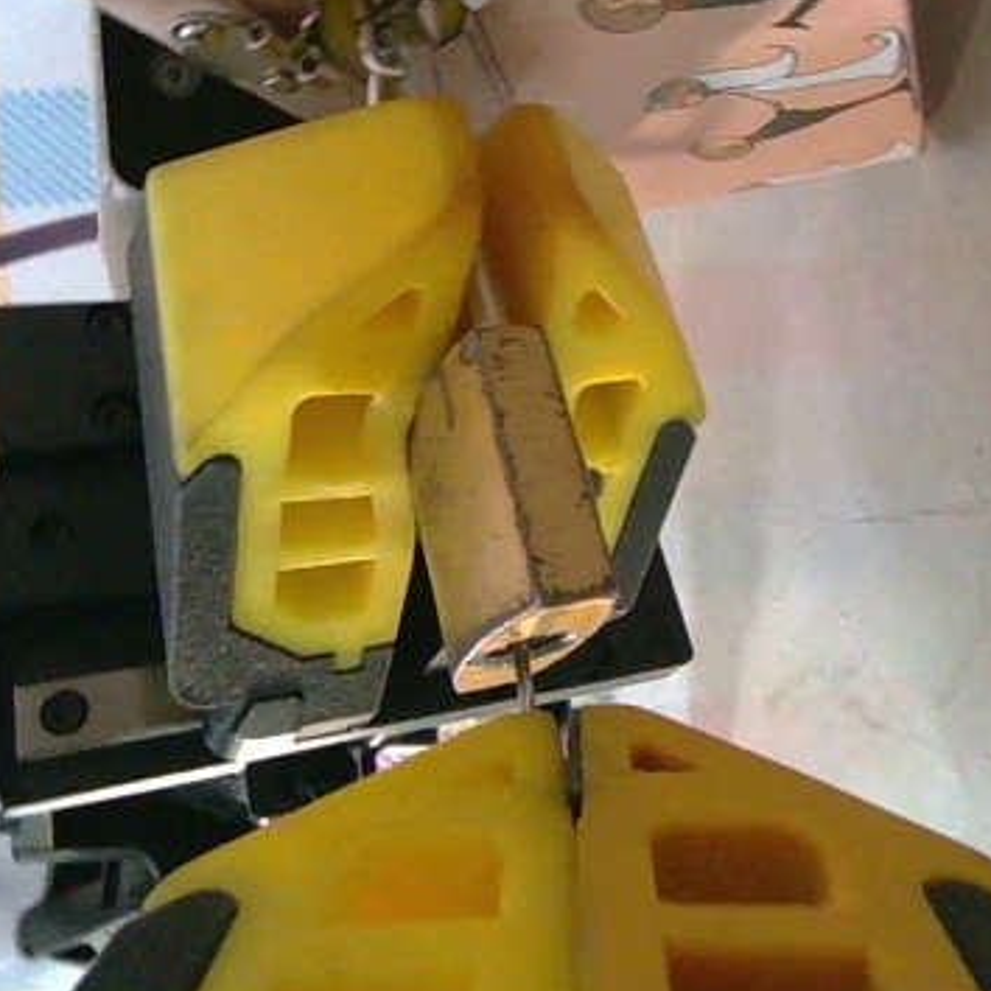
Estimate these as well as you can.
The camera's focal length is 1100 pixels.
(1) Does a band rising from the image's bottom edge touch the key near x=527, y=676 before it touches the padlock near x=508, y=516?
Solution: yes
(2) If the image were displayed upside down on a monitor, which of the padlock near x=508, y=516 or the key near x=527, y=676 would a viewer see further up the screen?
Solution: the key
